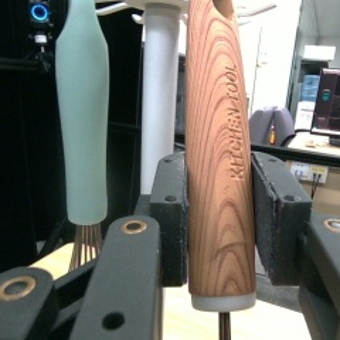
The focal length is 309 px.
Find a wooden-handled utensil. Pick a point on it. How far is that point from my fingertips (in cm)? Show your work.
Where the fingertips would meet: pixel (224, 187), depth ≈ 11.2 cm
Wooden-handled utensil: pixel (218, 149), depth ≈ 9.5 cm
Forward = object depth − fingertip depth = 9.5 − 11.2 = -1.7 cm
Right of the fingertips ≈ -0.3 cm
Down from the fingertips ≈ -1.3 cm
Total distance = √(forward² + right² + down²) = √((-1.7)² + (-0.3)² + (-1.3)²) = 2.2 cm
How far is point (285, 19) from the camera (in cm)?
433.7
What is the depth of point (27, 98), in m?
1.22
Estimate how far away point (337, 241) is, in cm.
6.7
